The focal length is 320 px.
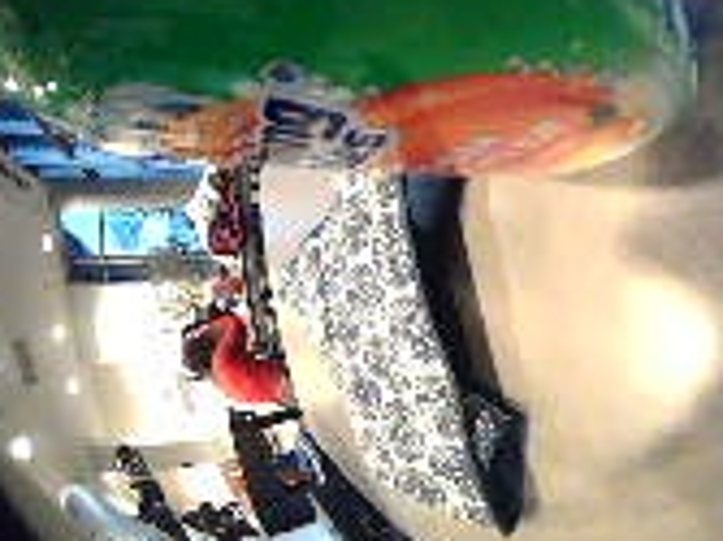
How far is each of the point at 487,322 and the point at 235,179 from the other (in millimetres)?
1740

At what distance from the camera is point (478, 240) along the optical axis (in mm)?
159

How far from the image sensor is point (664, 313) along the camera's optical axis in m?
0.08

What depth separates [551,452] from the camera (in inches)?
5.61

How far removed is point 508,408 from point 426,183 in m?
0.13

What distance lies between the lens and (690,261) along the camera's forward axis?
0.07 metres

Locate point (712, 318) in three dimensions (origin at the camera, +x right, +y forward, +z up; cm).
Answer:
(10.4, 6.6, -2.6)

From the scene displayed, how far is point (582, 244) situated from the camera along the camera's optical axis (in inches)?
4.18

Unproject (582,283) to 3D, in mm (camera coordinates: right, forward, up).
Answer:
(83, 110, -10)

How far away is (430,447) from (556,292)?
115mm

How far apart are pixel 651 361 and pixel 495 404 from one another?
3.74 inches

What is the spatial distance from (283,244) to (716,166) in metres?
0.57

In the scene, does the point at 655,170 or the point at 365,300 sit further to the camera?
the point at 365,300

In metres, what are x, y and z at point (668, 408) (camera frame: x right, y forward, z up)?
(0.102, 0.085, -0.062)

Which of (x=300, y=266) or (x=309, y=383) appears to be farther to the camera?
(x=309, y=383)

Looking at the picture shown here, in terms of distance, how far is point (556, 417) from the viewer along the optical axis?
136 millimetres

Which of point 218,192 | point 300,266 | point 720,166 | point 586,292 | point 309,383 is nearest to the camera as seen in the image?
point 720,166

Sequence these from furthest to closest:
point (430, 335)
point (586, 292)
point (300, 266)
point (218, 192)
point (218, 192) → point (300, 266) → point (430, 335) → point (586, 292)

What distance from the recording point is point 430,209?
0.576 ft

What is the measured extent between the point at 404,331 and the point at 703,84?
171mm

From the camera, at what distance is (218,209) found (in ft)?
5.52

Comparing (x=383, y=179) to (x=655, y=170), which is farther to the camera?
(x=383, y=179)

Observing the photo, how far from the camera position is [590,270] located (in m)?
0.10
